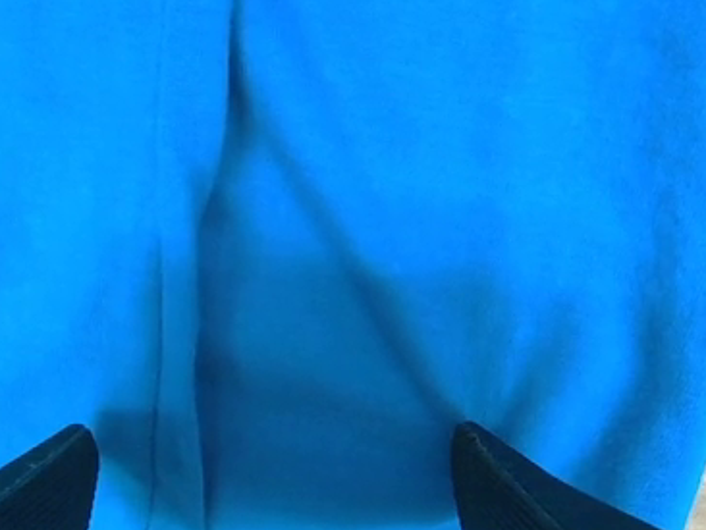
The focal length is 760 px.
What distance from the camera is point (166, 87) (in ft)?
0.431

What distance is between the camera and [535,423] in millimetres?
148

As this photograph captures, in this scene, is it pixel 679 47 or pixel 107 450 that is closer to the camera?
pixel 679 47

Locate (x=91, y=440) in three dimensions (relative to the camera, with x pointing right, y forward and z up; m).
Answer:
(-0.051, 0.143, -0.034)

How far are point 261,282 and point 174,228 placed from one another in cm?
1.9

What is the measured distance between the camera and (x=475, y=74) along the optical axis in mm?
130

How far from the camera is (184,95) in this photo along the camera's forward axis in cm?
13.2

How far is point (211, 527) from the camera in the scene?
6.14 inches

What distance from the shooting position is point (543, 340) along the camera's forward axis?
143 millimetres

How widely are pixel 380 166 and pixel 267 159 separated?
0.020 meters

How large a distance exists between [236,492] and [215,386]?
25mm

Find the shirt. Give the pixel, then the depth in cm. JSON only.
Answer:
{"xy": [278, 457], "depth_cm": 15.2}

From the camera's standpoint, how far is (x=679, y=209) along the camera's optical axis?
135 mm

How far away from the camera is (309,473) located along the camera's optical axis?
0.501 ft

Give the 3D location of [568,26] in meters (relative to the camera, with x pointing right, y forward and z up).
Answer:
(0.034, 0.128, 0.038)

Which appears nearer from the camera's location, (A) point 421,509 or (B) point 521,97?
(B) point 521,97
